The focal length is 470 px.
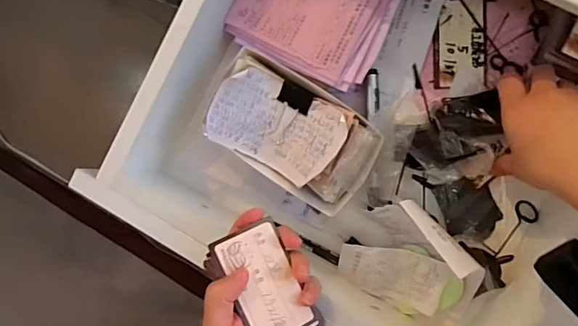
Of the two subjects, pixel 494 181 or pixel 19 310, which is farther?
pixel 19 310

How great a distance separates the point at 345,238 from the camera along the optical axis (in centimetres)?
45.5

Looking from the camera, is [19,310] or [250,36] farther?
[19,310]

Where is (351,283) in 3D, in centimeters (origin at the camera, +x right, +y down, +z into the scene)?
(6.2, 11.9, 45.3)

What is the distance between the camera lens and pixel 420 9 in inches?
17.78

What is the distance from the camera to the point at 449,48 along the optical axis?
45.2 cm

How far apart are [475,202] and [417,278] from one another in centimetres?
9.3

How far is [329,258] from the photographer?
458 millimetres

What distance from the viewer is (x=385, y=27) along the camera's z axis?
420 millimetres

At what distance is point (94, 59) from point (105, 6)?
17.1 centimetres

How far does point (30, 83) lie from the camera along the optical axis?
1539 mm

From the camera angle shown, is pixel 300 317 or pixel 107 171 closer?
pixel 300 317

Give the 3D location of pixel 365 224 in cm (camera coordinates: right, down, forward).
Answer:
(7.6, 6.1, 45.4)

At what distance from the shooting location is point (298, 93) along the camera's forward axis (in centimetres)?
42.7

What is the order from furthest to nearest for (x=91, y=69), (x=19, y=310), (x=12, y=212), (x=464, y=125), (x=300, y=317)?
(x=91, y=69)
(x=12, y=212)
(x=19, y=310)
(x=464, y=125)
(x=300, y=317)

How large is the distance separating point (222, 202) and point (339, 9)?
0.719 ft

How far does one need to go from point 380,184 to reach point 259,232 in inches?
5.74

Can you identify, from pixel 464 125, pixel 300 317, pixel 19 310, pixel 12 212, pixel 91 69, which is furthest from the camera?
pixel 91 69

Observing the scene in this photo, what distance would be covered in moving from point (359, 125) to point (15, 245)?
0.895 metres

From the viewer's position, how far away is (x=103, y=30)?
1531mm

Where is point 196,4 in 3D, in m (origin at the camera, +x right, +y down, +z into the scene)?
(-0.081, -0.138, 0.416)

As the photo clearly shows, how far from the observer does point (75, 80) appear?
5.005 feet
